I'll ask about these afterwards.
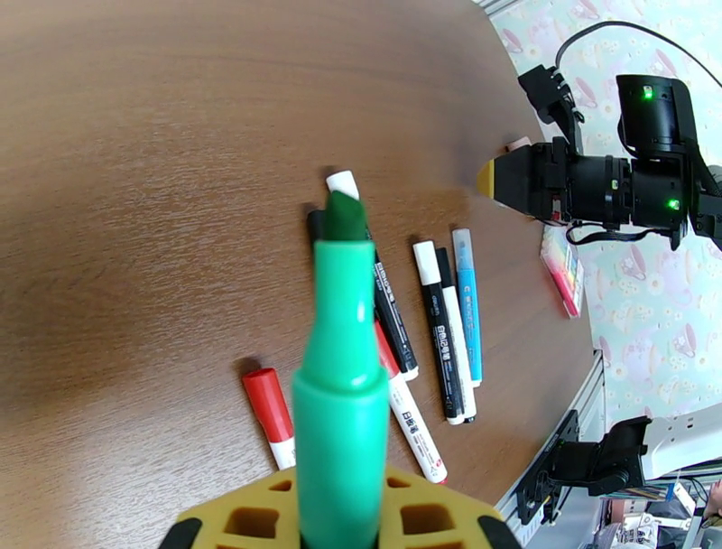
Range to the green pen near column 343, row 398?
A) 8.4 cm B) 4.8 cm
B)

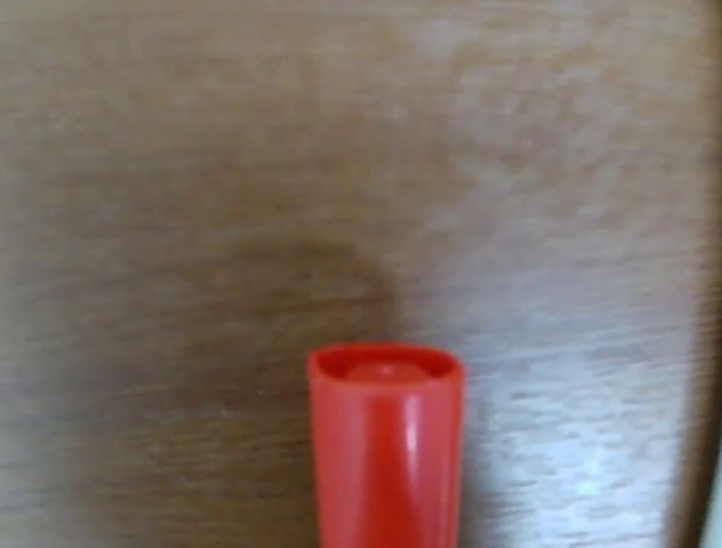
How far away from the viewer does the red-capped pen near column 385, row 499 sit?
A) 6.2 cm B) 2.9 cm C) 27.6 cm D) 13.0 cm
A)

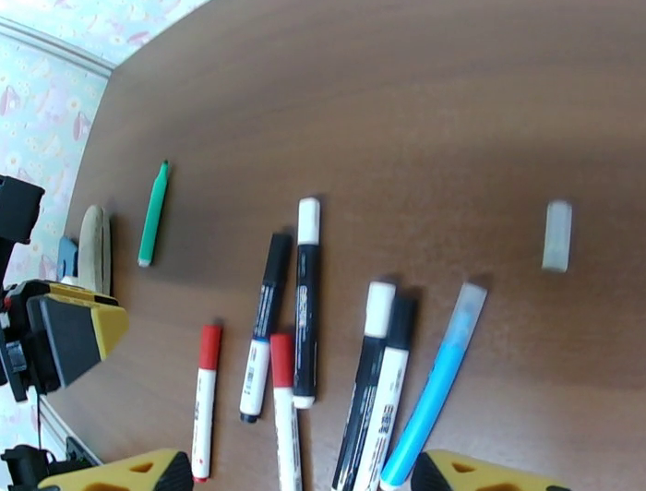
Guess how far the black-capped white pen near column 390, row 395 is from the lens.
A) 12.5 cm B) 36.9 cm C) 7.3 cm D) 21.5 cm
D)

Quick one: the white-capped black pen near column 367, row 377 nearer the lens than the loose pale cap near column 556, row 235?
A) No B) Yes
A)

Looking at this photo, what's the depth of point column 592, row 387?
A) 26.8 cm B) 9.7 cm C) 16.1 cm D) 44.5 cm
C)

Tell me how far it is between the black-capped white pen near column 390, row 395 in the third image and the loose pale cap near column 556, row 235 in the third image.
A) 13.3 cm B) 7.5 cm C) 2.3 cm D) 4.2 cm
A)

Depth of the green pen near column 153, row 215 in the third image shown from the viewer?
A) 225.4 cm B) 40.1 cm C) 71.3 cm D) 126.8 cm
B)

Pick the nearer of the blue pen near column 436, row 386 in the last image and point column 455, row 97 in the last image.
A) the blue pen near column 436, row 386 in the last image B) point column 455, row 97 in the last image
A)

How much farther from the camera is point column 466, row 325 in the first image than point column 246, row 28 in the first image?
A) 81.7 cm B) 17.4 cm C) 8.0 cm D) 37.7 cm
C)

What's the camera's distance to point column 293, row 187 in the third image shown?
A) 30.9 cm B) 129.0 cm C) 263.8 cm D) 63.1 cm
A)

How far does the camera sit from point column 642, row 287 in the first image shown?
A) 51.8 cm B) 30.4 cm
A)

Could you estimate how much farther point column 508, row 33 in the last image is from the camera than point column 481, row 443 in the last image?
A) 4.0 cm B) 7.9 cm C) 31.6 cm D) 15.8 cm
A)

